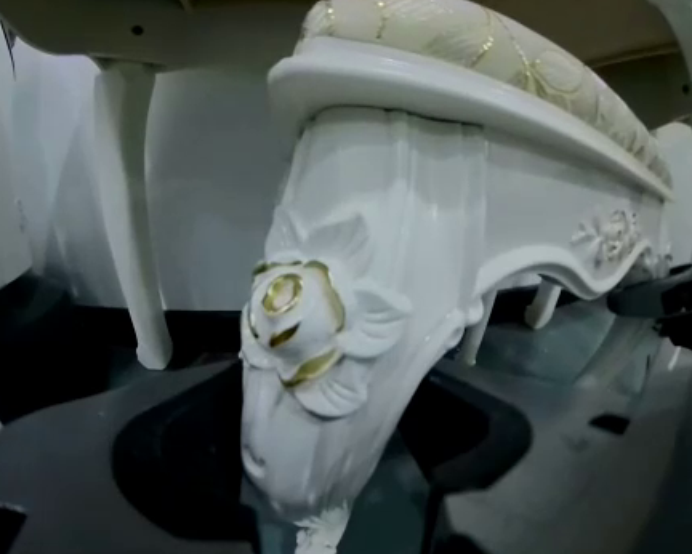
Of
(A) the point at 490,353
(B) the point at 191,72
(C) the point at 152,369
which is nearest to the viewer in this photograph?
(B) the point at 191,72

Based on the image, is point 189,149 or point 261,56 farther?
point 189,149

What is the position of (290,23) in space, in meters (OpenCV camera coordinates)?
(-0.068, -0.349, 0.219)

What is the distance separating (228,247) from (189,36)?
35.1 centimetres

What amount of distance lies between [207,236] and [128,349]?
1.057ft

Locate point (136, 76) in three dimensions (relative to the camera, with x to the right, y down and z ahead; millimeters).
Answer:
(-281, -266, 185)

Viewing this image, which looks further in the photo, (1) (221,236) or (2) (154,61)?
(1) (221,236)

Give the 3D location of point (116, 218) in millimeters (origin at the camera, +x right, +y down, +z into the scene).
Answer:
(-339, -76, 259)

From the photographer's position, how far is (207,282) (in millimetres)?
426

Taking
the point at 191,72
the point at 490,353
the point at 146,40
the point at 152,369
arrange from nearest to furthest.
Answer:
the point at 146,40
the point at 191,72
the point at 152,369
the point at 490,353

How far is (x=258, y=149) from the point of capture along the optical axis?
0.347 m

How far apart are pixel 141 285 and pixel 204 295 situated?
131 millimetres

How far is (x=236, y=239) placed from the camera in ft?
1.332

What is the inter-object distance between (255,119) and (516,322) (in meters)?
0.806

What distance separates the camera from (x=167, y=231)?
36.4 centimetres

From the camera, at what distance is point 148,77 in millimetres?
203

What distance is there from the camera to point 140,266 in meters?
0.304

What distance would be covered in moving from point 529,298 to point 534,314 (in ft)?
0.152

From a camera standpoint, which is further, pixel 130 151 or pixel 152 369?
pixel 152 369

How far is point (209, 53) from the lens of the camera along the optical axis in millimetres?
214

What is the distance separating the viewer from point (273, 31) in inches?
8.71

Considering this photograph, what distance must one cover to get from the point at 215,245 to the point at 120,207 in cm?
17.5

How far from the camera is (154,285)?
34.0 cm
